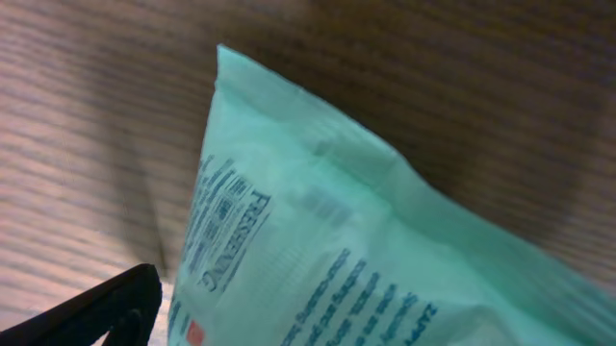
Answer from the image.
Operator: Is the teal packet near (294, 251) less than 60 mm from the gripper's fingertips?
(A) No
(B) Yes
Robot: B
